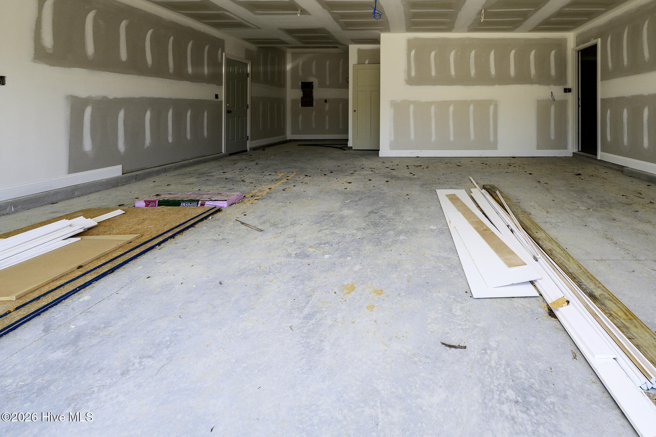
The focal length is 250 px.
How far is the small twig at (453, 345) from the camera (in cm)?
112.0
